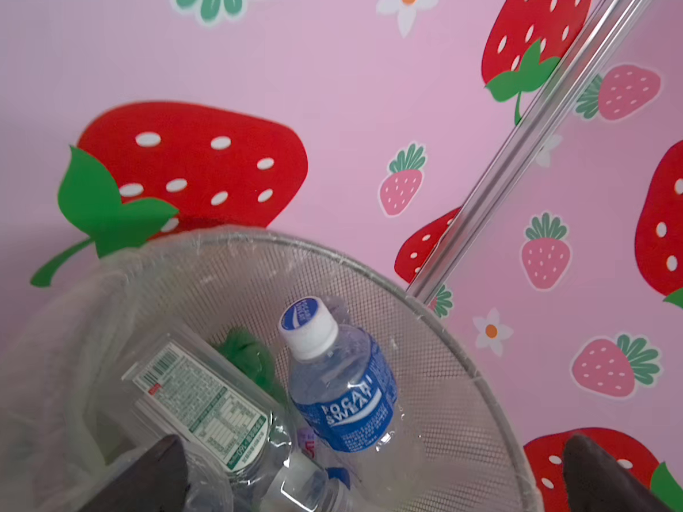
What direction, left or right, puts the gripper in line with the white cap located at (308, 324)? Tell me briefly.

Relative to the gripper, the white cap located at (308, 324) is on the left.

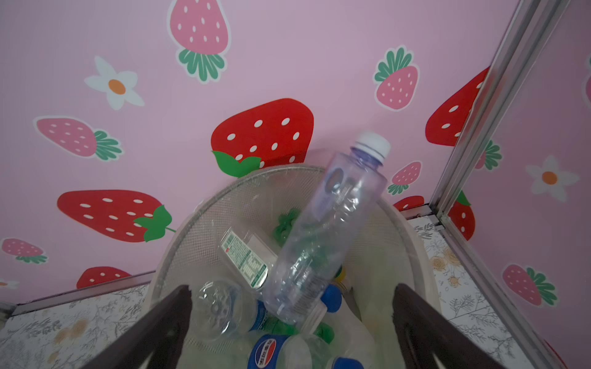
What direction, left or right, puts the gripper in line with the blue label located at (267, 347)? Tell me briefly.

Relative to the gripper, the blue label located at (267, 347) is on the left.

